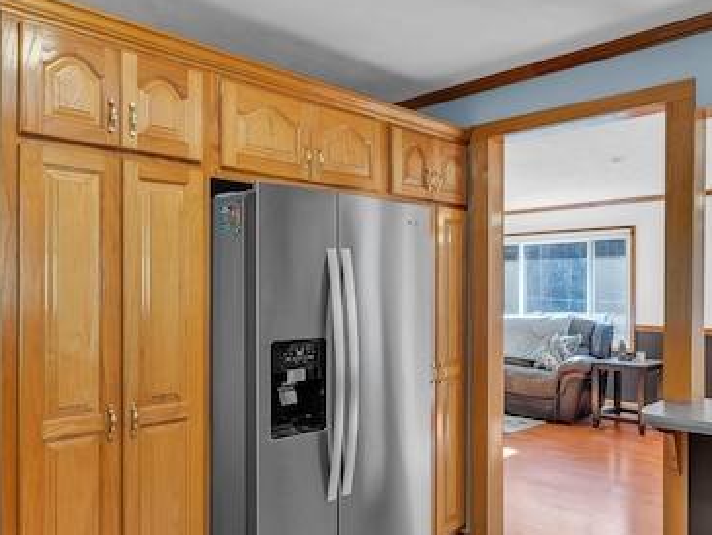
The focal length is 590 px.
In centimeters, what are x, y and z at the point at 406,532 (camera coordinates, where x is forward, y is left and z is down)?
(253, -23, 114)

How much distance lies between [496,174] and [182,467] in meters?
2.15

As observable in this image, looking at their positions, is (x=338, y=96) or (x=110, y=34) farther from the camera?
(x=338, y=96)

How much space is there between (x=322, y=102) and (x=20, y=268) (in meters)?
1.33

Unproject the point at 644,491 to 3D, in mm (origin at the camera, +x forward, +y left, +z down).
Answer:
(4095, -2113, 1631)

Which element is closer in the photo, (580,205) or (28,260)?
(28,260)

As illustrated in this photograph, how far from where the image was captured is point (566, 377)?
6155mm

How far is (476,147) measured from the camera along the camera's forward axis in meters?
3.24

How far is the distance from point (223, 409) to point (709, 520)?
2.06m

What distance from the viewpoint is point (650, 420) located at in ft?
7.63

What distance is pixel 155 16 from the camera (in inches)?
99.6

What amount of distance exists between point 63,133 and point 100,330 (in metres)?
0.63

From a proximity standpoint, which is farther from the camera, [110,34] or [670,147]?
[670,147]

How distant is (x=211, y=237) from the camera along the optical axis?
7.48 ft

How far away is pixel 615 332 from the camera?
6944mm

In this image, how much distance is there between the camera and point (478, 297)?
3237mm

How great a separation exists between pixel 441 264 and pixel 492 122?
83 cm

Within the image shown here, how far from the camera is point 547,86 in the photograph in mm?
2919

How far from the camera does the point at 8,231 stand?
1.85 meters

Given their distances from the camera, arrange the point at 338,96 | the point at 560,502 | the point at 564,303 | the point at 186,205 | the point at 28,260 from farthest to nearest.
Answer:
the point at 564,303 > the point at 560,502 > the point at 338,96 > the point at 186,205 > the point at 28,260

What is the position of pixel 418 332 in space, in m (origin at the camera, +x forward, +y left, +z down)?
(2.62, -0.29, 0.29)

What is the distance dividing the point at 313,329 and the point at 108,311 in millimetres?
692

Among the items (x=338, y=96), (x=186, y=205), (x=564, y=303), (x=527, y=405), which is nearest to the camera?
(x=186, y=205)
